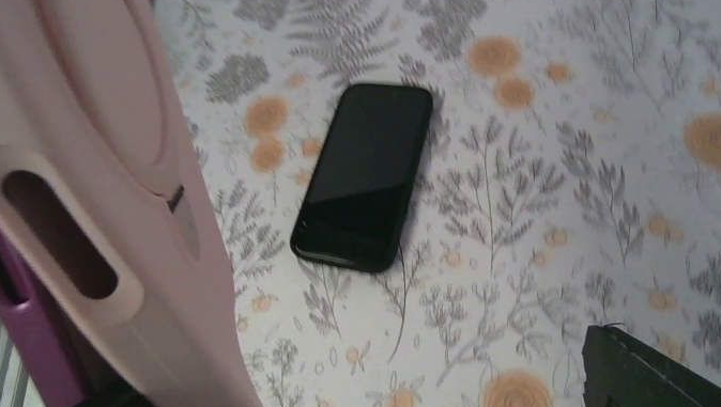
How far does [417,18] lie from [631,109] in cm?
19.3

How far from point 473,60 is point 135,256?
34.0 centimetres

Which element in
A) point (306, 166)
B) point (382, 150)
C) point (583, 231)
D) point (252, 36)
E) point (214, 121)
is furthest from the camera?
point (252, 36)

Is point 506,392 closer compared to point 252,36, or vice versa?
point 506,392

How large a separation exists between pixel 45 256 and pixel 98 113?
0.024m

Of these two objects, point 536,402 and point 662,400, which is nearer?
point 662,400

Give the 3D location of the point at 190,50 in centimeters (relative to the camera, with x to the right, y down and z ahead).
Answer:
(-16.4, -14.9, 45.7)

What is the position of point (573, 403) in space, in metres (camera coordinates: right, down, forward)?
(0.119, 0.112, 0.248)

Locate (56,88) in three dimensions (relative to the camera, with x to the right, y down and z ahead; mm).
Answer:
(-41, -16, 64)

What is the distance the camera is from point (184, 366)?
0.280ft

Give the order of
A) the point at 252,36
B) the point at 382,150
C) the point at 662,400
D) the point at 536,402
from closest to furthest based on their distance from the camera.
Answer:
the point at 662,400
the point at 536,402
the point at 382,150
the point at 252,36

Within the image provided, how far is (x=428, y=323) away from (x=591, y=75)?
0.220 metres

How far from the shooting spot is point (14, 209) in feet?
0.193

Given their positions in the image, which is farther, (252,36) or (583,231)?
(252,36)

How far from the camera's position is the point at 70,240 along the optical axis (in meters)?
0.068

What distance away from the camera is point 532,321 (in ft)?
0.892

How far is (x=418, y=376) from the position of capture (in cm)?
27.7

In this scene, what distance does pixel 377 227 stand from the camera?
315 millimetres

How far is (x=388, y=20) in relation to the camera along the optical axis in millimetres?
406

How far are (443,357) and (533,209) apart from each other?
0.113 metres

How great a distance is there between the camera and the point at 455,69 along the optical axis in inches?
14.38

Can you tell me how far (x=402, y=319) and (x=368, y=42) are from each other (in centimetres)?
24.3

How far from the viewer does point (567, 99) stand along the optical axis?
12.88 inches
